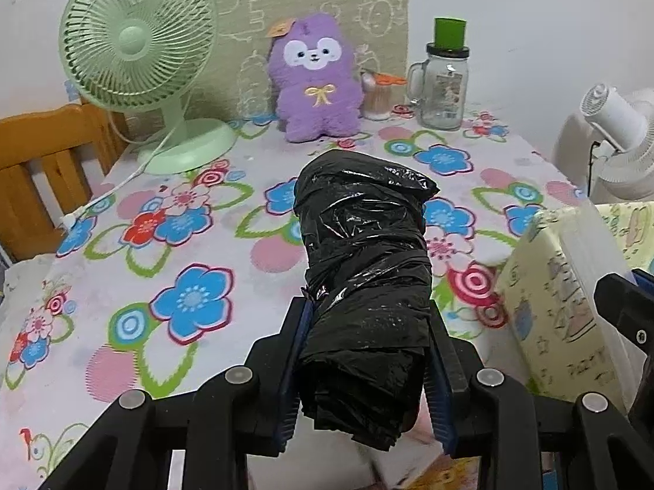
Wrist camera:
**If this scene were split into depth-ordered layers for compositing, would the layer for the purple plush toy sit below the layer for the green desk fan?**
yes

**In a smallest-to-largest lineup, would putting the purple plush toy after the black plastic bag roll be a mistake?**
no

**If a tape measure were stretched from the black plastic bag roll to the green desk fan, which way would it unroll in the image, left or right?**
left

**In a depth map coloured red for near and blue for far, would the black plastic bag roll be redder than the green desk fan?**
yes

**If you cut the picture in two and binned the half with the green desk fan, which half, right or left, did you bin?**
left

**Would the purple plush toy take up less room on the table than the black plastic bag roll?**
no

